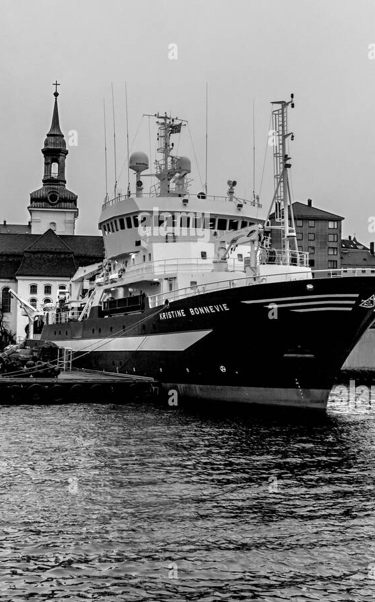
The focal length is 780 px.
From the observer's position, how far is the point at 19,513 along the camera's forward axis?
53.9 ft

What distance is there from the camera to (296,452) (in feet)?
78.5

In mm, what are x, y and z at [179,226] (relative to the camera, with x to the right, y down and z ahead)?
(-444, -4164, 42924)

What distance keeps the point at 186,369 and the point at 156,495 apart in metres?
18.7

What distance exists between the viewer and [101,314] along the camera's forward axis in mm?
46822

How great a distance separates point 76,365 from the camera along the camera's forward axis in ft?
176

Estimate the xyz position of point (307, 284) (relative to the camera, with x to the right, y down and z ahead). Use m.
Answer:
(4.69, -0.65, 30.49)

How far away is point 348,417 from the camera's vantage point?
34545 mm

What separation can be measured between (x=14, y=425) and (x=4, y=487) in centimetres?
1152

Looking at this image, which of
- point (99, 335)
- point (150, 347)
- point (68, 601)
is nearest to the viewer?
point (68, 601)

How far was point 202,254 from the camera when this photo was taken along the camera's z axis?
138 feet

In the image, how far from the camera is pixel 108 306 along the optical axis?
45114mm

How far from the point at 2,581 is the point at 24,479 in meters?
7.60

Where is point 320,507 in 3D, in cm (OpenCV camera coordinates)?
(289, 447, 1720)

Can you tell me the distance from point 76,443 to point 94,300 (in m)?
25.6

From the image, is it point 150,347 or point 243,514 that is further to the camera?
point 150,347

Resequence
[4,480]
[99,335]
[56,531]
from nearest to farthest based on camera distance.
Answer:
[56,531], [4,480], [99,335]

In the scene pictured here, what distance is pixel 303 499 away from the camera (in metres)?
17.9

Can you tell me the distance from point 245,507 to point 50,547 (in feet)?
15.6

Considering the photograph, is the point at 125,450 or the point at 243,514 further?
the point at 125,450

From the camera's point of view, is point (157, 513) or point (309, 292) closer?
point (157, 513)

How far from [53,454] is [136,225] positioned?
73.0 ft

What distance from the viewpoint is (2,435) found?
1085 inches
